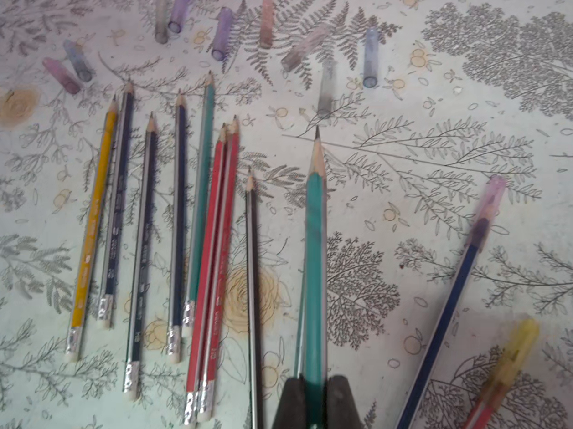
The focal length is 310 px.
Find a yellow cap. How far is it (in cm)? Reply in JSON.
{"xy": [525, 334], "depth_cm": 15.8}
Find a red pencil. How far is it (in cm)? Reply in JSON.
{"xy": [221, 262], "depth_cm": 19.0}
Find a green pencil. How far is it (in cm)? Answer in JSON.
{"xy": [203, 171], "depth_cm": 21.2}
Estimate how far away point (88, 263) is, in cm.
19.9
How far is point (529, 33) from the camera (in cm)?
23.1
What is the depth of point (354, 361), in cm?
16.9
